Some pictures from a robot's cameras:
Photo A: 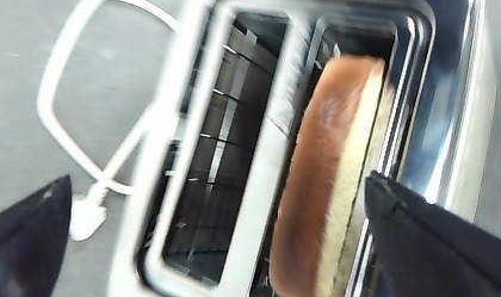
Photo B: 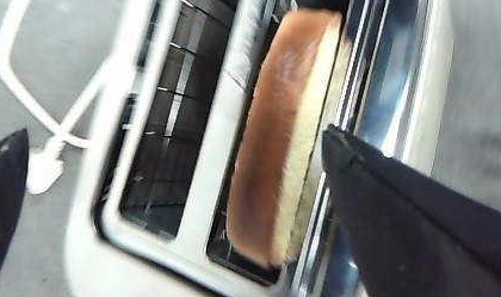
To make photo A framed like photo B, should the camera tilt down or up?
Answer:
down
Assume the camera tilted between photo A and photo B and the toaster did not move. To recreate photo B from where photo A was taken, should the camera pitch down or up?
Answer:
down
